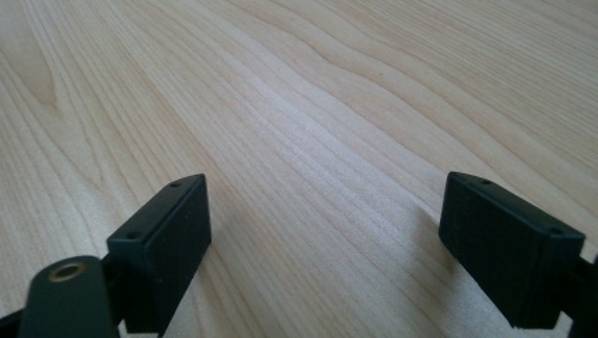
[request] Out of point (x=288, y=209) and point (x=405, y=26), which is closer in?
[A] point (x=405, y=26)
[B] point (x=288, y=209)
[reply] [B] point (x=288, y=209)
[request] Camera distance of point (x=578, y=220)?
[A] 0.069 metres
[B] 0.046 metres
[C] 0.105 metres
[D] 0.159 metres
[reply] [C] 0.105 metres
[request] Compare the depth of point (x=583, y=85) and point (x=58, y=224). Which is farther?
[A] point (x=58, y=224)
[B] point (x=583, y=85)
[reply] [B] point (x=583, y=85)
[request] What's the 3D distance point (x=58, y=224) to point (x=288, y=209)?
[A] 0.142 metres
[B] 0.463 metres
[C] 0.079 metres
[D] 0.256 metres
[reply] [C] 0.079 metres
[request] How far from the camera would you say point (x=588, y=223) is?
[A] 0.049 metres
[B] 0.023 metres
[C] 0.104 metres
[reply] [C] 0.104 metres
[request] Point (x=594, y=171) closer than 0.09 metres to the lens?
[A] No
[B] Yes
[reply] [A] No
